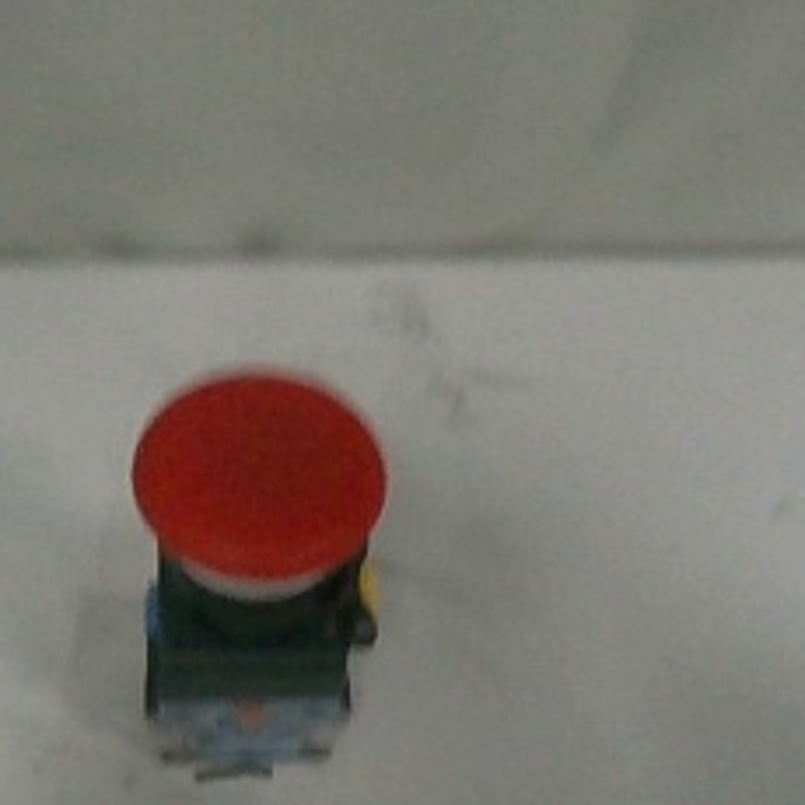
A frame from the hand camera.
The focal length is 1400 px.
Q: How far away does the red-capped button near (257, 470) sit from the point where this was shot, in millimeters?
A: 207
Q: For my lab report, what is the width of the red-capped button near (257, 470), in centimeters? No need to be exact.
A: 4
